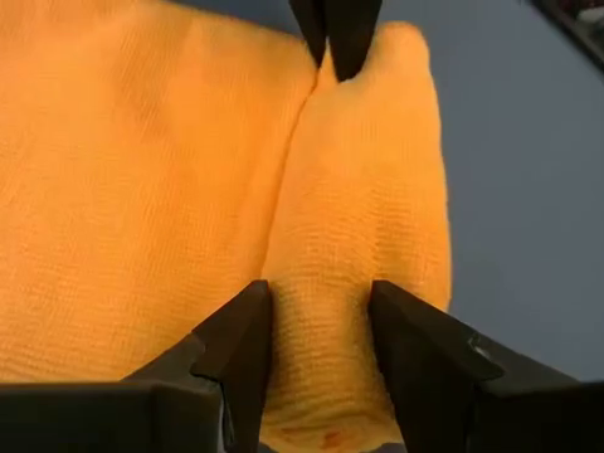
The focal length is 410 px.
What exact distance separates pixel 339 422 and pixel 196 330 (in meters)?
0.045

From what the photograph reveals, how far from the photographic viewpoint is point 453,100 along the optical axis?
20.9 centimetres

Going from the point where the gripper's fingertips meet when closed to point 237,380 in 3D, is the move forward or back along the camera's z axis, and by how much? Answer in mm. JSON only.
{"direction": "back", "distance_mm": 45}

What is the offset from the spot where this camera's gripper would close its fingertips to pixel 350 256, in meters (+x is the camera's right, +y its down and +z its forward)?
(0.008, -0.012, 0.004)

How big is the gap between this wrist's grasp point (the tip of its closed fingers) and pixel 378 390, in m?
0.026

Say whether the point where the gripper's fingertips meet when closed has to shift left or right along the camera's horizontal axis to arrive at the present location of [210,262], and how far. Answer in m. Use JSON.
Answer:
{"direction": "left", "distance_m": 0.035}

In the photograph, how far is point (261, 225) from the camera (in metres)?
0.140

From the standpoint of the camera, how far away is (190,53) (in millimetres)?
169

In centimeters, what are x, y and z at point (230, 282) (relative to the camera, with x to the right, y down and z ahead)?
(-2.3, 1.8, 13.1)

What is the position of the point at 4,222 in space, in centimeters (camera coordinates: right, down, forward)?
(-9.4, -0.1, 12.3)

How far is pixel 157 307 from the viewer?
12.2cm

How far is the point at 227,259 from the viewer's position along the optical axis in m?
0.134

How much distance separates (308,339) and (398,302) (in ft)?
0.082

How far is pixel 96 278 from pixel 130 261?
1.1 cm

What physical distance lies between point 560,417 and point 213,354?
47 millimetres

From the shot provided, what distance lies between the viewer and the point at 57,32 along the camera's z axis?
15.6 centimetres

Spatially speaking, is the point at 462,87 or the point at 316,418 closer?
the point at 316,418

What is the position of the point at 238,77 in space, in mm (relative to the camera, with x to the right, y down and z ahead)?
(-27, -63, 170)

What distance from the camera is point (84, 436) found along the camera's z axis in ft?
0.117

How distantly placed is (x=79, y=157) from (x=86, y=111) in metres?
0.019

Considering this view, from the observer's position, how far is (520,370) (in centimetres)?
6.2

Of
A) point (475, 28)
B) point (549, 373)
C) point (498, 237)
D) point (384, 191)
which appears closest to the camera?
point (549, 373)

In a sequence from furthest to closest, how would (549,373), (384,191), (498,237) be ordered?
(498,237) → (384,191) → (549,373)

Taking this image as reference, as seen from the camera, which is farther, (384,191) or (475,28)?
(475,28)

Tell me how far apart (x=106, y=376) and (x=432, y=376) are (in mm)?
87

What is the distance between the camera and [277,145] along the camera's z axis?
0.513 ft

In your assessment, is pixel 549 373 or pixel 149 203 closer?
pixel 549 373
